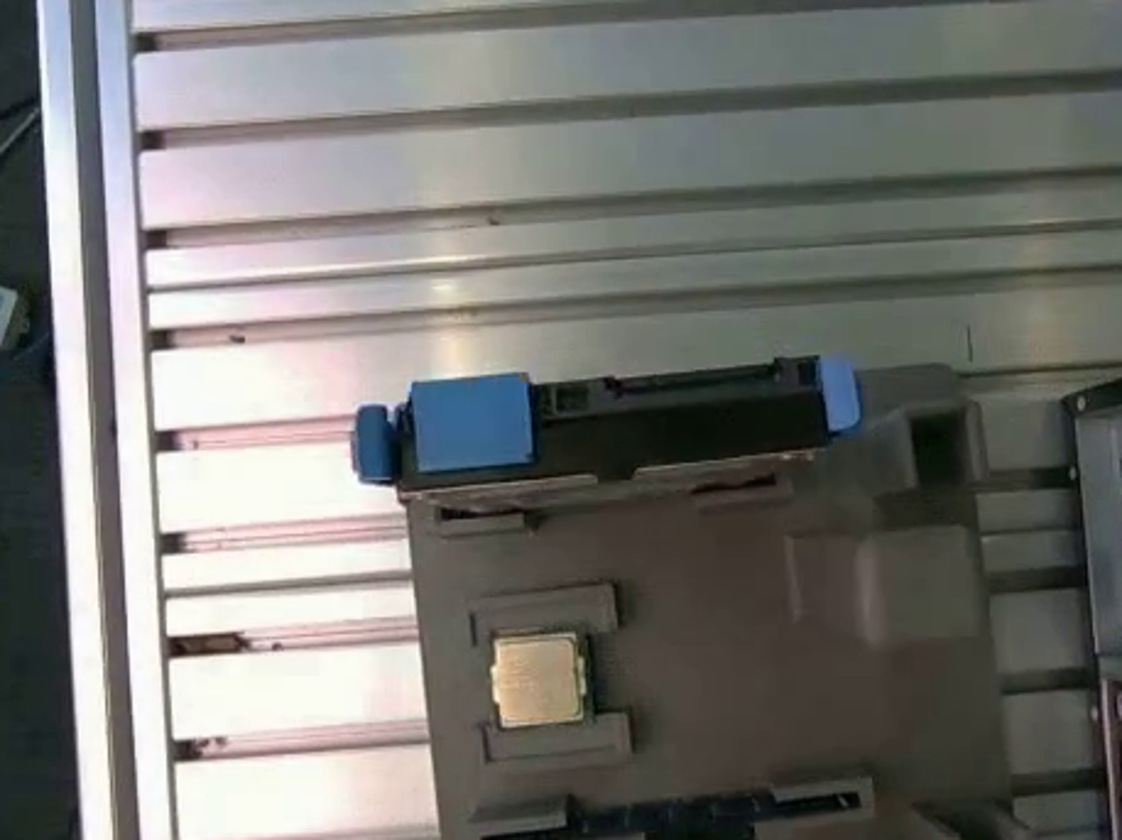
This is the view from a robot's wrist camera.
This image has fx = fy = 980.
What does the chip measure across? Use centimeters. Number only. 3.5
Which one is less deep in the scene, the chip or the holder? holder
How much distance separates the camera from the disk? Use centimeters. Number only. 22.4
